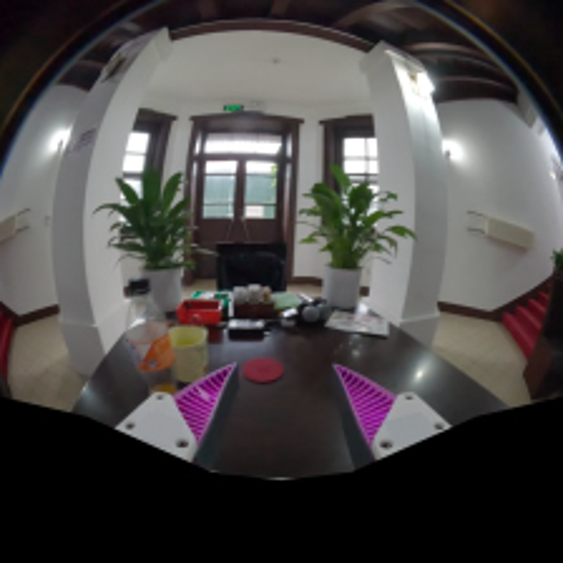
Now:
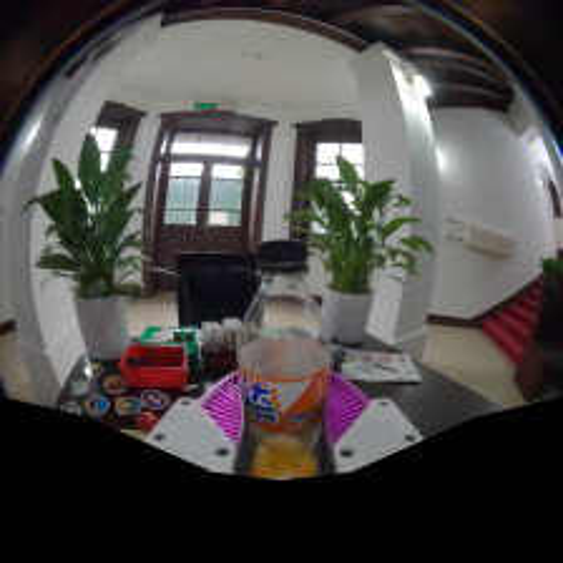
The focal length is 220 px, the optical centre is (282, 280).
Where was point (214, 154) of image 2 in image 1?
[247, 152]
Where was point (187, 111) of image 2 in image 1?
[216, 113]
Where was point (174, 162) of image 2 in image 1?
[209, 160]
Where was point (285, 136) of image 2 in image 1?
[312, 133]
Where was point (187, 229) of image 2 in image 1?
[225, 222]
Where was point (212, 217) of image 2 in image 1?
[248, 210]
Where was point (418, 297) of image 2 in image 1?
[426, 282]
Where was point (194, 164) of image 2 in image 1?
[229, 162]
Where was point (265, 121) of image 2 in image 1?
[292, 120]
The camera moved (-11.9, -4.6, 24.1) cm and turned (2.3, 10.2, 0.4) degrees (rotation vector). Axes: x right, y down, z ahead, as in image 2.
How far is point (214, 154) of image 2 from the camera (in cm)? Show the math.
Match in image 1: (247, 152)
Lens distortion: too large to triangulate
Depth by eye ≈ 309.8 cm
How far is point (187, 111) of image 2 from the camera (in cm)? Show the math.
Match in image 1: (216, 113)
Lens distortion: too large to triangulate
Depth by eye ≈ 238.2 cm
